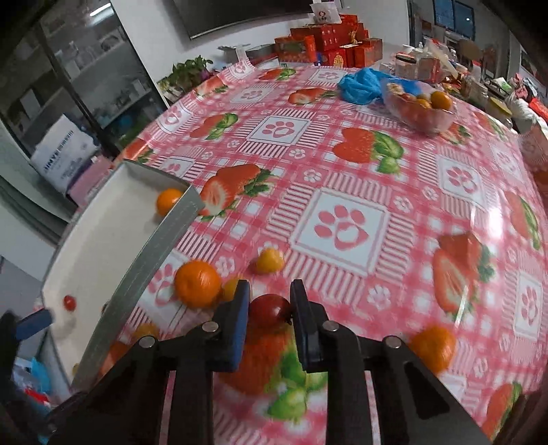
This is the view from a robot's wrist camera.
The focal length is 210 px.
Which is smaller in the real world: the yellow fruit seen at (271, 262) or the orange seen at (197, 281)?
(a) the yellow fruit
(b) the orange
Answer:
(a) the yellow fruit
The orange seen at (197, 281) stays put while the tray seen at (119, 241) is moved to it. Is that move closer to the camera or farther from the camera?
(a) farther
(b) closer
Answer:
(b) closer
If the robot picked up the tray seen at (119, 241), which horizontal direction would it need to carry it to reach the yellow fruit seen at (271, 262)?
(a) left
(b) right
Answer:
(b) right
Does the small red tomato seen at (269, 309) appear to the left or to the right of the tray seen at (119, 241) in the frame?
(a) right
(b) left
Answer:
(a) right
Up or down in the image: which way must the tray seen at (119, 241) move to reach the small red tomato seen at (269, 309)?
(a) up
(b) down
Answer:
(b) down
